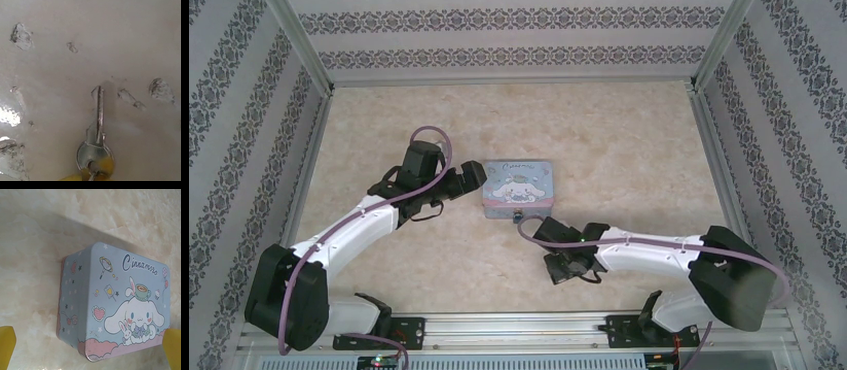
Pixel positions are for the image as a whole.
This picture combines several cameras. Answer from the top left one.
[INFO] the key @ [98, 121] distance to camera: 8.9 cm
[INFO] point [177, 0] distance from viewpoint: 8.0 cm
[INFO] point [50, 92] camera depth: 8.7 cm
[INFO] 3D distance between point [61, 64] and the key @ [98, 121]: 2.2 cm
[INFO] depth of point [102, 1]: 8.0 cm
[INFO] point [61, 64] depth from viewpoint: 8.5 cm
